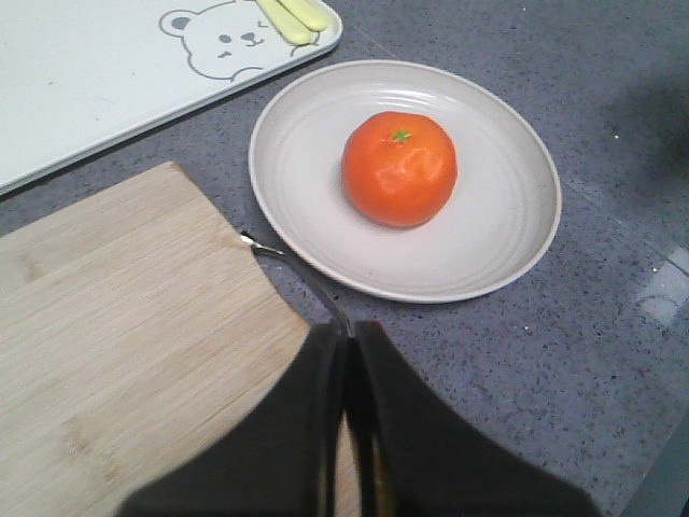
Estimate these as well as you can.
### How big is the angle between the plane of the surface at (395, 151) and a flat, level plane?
24°

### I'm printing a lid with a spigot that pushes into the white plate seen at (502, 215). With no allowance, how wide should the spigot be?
19 cm

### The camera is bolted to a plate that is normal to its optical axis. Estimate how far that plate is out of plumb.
57°

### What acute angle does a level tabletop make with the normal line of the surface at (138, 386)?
88°

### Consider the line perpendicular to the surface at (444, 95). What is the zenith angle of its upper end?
52°

